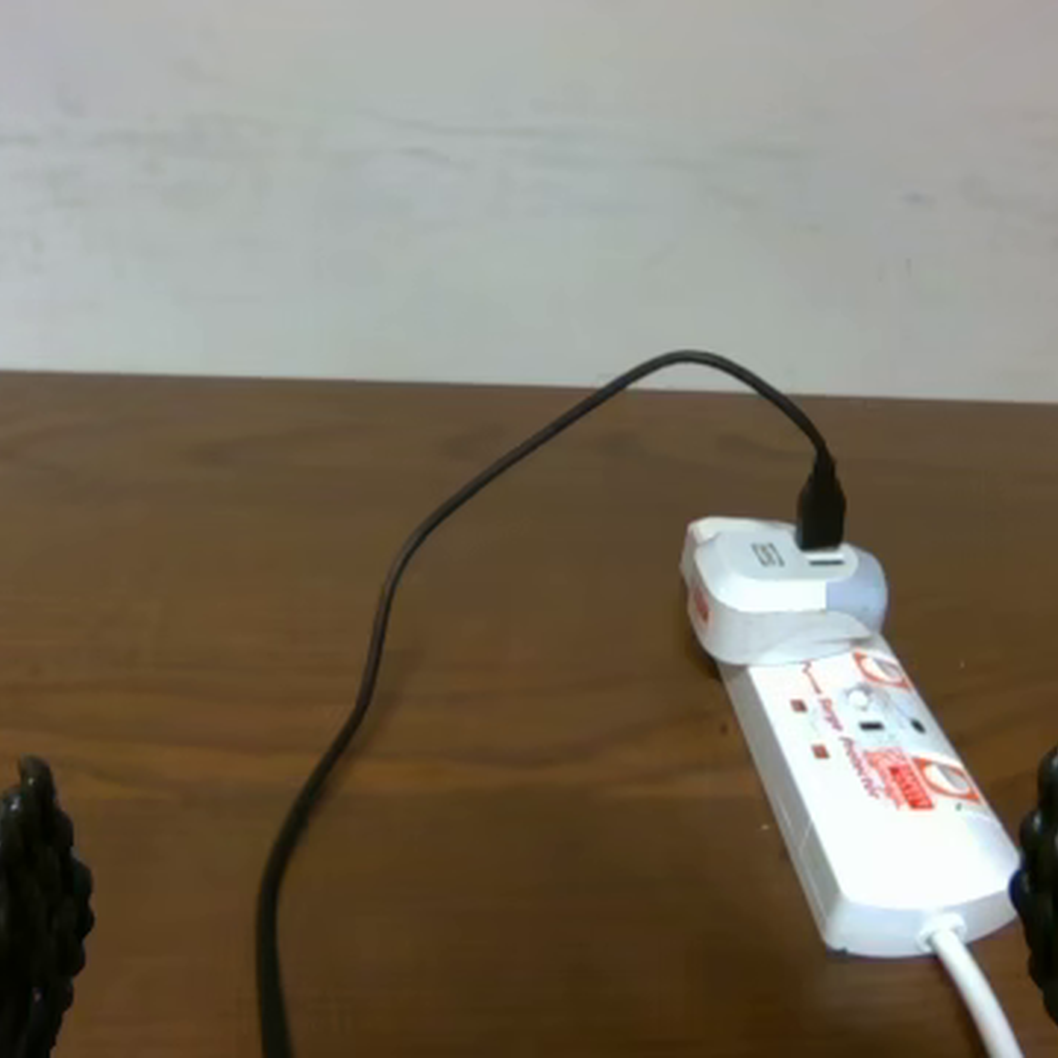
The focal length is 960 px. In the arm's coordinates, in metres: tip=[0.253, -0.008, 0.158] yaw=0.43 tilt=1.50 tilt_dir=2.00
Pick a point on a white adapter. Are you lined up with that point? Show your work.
White adapter: at (774, 577)
Spot straight below the gripper: below the image
Gap right in the image ≈ 0.087 m
Gap up in the image ≈ 0.221 m
Image right, in the arm's axes = (cos(yaw), sin(yaw)) = (cos(0.43), sin(0.43)) = (0.909, 0.417)
Image up, in the arm's axes = (-sin(yaw), cos(yaw)) = (-0.417, 0.909)
Move = gap right × image right + gap up × image up = 0.087 × (0.909, 0.417) + 0.221 × (-0.417, 0.909) = (-0.013, 0.237) m
Target = tip + move = (0.253, -0.008) + (-0.013, 0.237) = (0.240, 0.229) m
Length of the move = √((-0.013)² + 0.237²) = 0.237 m
Lined up (within 0.02 m)? 0.237 ≥ 0.02, so no
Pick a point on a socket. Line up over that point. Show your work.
Socket: at (859, 759)
Spot straight below the gripper: below the image
Gap right in the image ≈ 0.108 m
Gap up in the image ≈ 0.166 m
Image right, in the arm's axes = (cos(yaw), sin(yaw)) = (cos(0.43), sin(0.43)) = (0.909, 0.417)
Image up, in the arm's axes = (-sin(yaw), cos(yaw)) = (-0.417, 0.909)
Move = gap right × image right + gap up × image up = 0.108 × (0.909, 0.417) + 0.166 × (-0.417, 0.909) = (0.029, 0.196) m
Target = tip + move = (0.253, -0.008) + (0.029, 0.196) = (0.282, 0.188) m
Length of the move = √(0.029² + 0.196²) = 0.198 m
Already lined up (within 0.02 m)? 0.198 ≥ 0.02, so no
